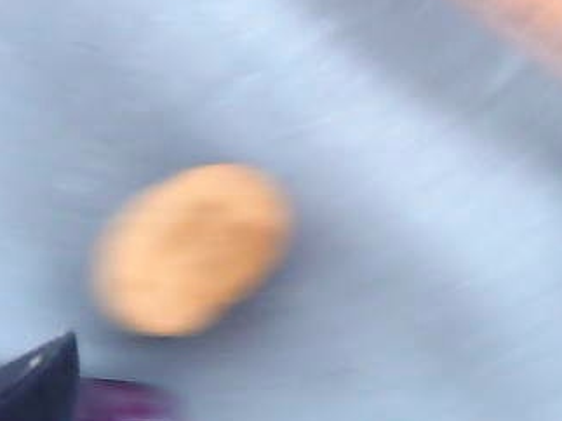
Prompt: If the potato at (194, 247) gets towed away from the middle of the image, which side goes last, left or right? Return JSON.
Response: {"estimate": "right"}

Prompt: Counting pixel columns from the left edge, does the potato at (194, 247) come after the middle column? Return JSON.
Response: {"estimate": "no"}

